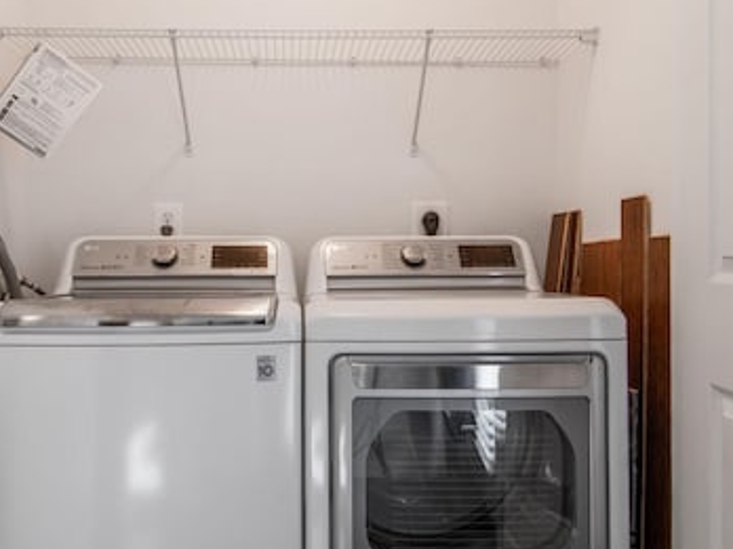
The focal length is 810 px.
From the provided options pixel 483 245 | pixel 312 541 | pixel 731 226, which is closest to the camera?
pixel 731 226

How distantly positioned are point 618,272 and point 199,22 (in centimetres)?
139

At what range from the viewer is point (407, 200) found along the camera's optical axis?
8.08ft

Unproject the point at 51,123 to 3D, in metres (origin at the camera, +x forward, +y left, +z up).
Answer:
(2.07, 0.84, 0.40)

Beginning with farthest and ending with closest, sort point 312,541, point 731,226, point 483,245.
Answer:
point 483,245 → point 312,541 → point 731,226

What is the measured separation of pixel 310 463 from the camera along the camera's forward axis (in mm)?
1673

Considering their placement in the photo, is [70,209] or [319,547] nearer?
[319,547]

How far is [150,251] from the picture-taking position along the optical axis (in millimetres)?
2072

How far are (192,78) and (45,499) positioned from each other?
51.2 inches

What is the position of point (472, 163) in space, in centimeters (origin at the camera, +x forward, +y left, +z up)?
(249, -32, 34)

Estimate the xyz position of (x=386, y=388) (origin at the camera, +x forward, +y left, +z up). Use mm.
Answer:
(1686, -38, -233)

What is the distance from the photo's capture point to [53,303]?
1.66 metres

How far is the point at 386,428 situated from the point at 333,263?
0.54m

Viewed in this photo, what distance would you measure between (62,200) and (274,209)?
2.09ft

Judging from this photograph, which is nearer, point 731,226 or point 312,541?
point 731,226

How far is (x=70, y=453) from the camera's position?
5.29ft

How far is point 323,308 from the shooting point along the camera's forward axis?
1.71 m

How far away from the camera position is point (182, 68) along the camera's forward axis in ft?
7.77

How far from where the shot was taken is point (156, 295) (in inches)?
79.3

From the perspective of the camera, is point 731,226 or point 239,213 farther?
point 239,213

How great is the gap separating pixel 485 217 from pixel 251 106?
2.58 feet

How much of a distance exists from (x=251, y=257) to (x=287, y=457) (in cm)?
61

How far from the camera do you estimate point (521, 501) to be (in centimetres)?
174
